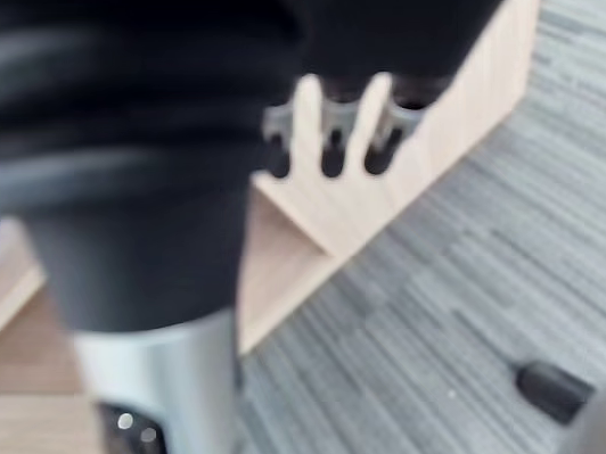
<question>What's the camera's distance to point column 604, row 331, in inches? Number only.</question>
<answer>19.6</answer>
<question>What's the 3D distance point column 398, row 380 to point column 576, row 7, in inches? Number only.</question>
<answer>30.8</answer>
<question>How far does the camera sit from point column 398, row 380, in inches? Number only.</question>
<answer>22.8</answer>
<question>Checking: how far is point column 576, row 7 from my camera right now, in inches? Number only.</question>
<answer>27.7</answer>
